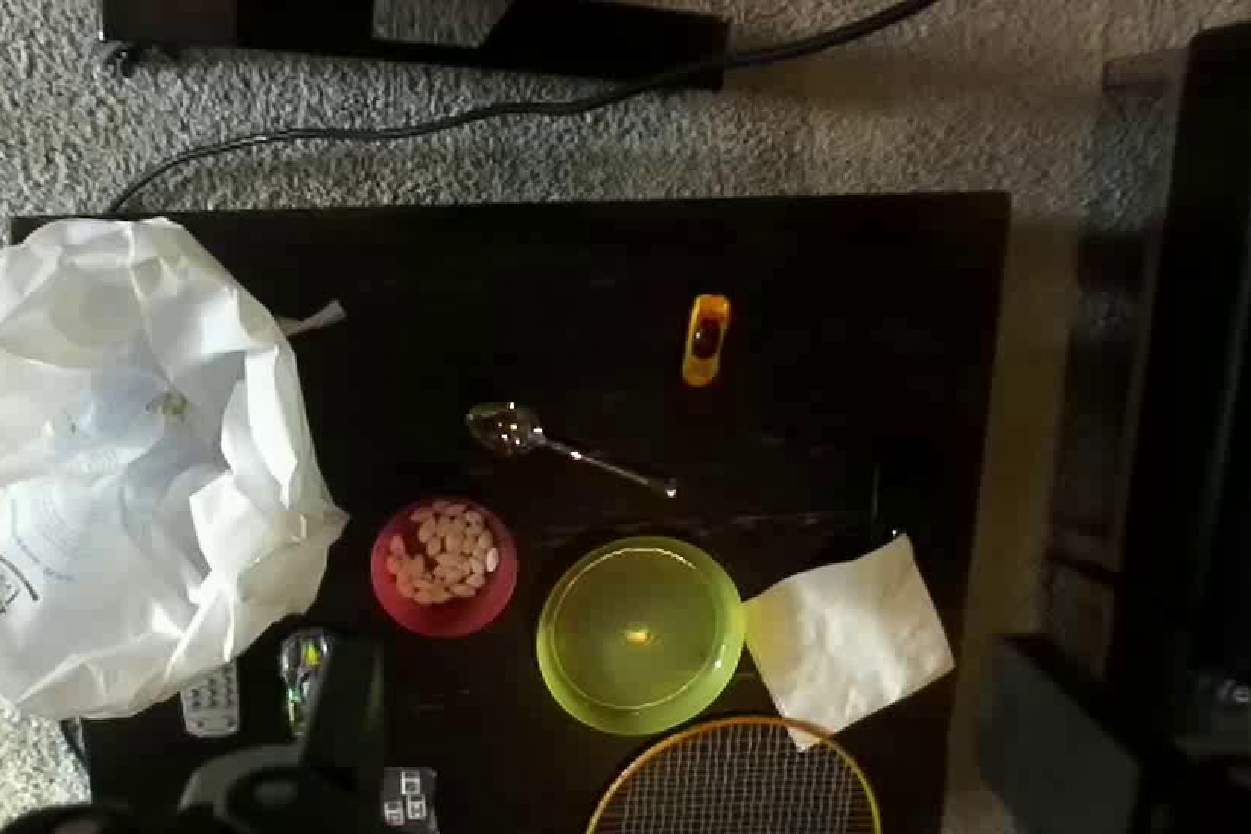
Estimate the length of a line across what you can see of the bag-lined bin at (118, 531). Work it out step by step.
True size ≈ 32.6 cm
Edges: (27, 237), (170, 695)
Size in pixels = √((170 - 27)² + (695 - 237)²) = 480 px
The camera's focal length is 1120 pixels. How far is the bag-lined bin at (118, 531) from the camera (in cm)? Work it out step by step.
Distance from the camera = focal length · true size / size in pixels = 1120 · 32.6 / 480 = 76.1 cm
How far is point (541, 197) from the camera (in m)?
1.280
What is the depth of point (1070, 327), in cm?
138.4
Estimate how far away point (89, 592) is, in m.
0.859
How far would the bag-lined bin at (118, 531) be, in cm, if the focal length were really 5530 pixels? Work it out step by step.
Distance from the camera = focal length · true size / size in pixels = 5530 · 32.6 / 480 = 375.6 cm
